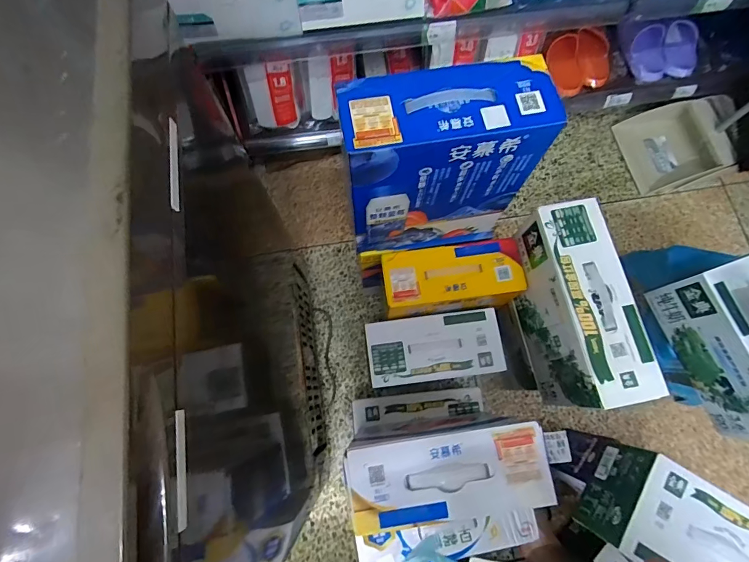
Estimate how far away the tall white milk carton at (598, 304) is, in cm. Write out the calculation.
Edge pixels: (539, 207), (613, 409)
Actual size: about 38.5 cm
Size in the image = sqrt((613 - 539)^2 + (409 - 207)^2) = 215 px
Focal length: about 390 px
Distance from the camera = focal length * actual size / size in the image = 390 * 38.5 / 215 = 69.8 cm
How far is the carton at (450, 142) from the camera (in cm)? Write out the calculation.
Edge pixels: (342, 149), (566, 121)
Actual size: about 35.2 cm
Size in the image = sqrt((566 - 342)^2 + (149 - 121)^2) = 226 px
Distance from the camera = focal length * actual size / size in the image = 390 * 35.2 / 226 = 60.7 cm
